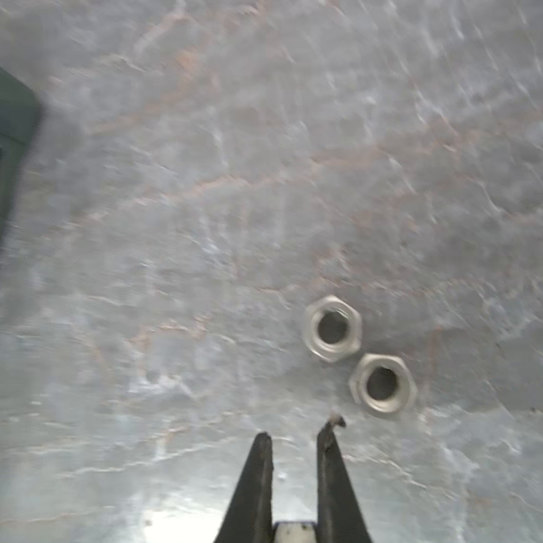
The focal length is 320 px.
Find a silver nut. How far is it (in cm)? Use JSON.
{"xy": [332, 322], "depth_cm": 14.9}
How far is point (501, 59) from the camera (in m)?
0.149
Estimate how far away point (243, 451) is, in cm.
15.0
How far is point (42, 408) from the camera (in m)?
0.175
